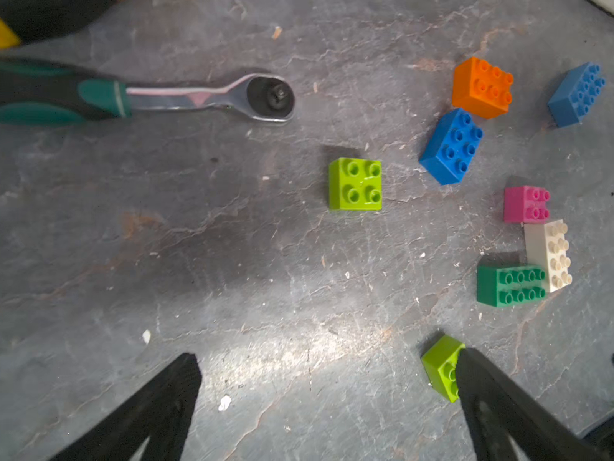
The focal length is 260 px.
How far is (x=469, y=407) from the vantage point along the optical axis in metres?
0.086

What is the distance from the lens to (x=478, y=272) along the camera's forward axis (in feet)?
0.749

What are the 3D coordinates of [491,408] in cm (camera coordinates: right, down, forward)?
(5.5, 5.0, 7.4)

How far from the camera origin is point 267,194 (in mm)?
169

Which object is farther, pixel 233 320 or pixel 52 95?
pixel 233 320

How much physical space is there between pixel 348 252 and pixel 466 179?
0.134 metres

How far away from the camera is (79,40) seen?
137mm

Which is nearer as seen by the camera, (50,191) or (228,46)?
(50,191)

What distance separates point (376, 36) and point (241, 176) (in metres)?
0.146

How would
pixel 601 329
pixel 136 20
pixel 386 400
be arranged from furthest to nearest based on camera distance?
pixel 601 329 → pixel 386 400 → pixel 136 20

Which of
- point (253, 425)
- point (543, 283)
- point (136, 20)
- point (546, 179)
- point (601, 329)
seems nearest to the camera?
point (136, 20)

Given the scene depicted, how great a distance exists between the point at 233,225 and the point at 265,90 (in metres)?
0.078

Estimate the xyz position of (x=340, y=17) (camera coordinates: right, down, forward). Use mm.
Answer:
(25, -145, 182)

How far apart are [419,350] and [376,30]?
24.2cm

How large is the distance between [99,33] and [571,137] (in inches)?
17.22

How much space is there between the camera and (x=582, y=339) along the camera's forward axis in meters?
0.287

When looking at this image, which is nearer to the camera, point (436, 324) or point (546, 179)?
point (436, 324)

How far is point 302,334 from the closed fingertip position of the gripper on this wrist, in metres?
0.084

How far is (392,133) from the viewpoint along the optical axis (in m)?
0.199

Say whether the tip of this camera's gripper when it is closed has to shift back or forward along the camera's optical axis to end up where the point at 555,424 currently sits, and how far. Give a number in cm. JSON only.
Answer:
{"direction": "back", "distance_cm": 3.6}

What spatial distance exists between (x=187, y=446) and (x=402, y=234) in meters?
0.191

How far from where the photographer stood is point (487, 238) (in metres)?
0.234

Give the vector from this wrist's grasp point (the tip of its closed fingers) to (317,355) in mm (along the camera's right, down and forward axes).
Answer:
(1, 33, 85)

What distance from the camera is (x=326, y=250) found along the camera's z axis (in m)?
0.182

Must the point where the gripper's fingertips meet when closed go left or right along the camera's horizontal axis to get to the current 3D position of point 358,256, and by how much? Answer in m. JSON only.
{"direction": "right", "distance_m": 0.033}

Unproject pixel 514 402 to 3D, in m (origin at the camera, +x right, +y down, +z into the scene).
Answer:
(0.056, 0.044, 0.067)

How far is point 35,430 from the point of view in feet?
0.450
